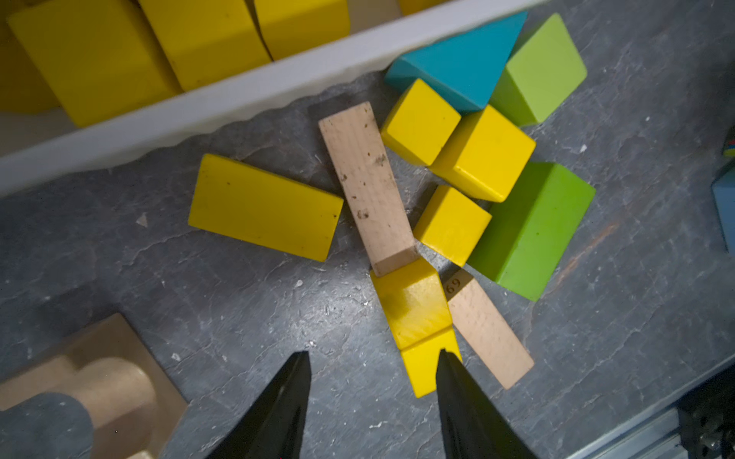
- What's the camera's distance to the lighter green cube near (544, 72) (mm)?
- 107 millimeters.
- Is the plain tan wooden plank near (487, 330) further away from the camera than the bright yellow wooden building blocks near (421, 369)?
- Yes.
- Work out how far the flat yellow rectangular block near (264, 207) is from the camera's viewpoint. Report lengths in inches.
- 4.4 inches.
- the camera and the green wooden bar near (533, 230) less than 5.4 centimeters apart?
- No.
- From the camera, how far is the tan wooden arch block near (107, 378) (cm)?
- 11.7 centimeters.
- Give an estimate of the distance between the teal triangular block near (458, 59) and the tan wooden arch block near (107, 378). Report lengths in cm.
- 20.0 centimeters.
